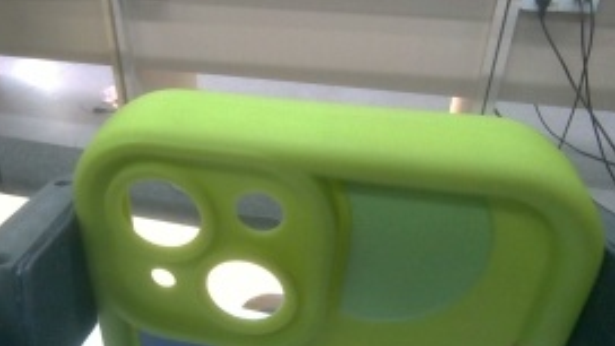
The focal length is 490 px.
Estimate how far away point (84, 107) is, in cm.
220.2
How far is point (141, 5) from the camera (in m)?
1.568
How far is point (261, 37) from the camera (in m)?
1.531
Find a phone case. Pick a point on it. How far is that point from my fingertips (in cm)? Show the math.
Where the fingertips would meet: pixel (292, 189), depth ≈ 11.2 cm
Phone case: pixel (365, 299), depth ≈ 7.8 cm
Ahead = object depth - fingertip depth = 7.8 - 11.2 = -3.4 cm
Right of the fingertips ≈ 0.9 cm
Down from the fingertips ≈ 1.5 cm
Straight-line distance = √(ahead² + right² + down²) = √((-3.4)² + 0.9² + 1.5²) = 3.8 cm
